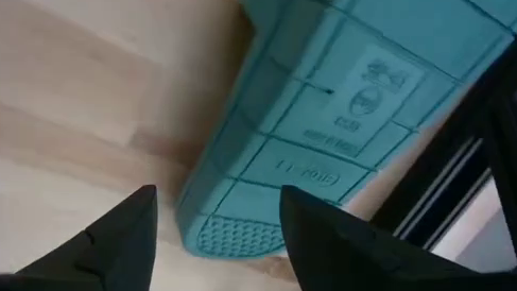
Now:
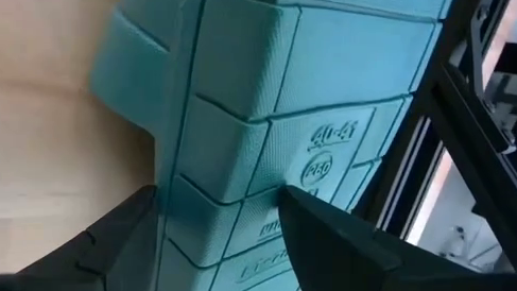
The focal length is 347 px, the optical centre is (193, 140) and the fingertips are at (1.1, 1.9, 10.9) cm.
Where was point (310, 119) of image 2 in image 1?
[371, 43]
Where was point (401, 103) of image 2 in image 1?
[451, 87]
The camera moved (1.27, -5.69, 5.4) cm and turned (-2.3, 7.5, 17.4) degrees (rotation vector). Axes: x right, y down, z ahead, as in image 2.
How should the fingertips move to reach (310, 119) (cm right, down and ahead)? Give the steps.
In image 1: (371, 43)
Lens distortion: small
Without the rotation = (371, 43) rotated by (2.3, -7.5, -17.4) degrees = (283, -7)
Parallax in y = -7 - 119 = -126 px
Pixels from centre = -7 - 140 = -147 px
Depth = (focal length * move down - pixels from centre * move ahead) / parallax = (347 * (-5.69) - (-147) * 5.4) / (-126) = (-1974.43 - (-793.8)) / (-126) = -1180.63 / (-126) = 9.4 cm
Right of the camera = (x - centre x) * depth / focal length = (310 - 193) * 9.4 / 347 = 3.2 cm
Down from the camera = (y - centre y) * depth / focal length = (119 - 140) * 9.4 / 347 = -0.6 cm
Offset = (right, down, depth) - fingertips = (3.2, -0.6, 9.4) - (1.1, 1.9, 10.9) = (2.1, -2.5, -1.5) cm
Would the fingertips close on that exact spot? no
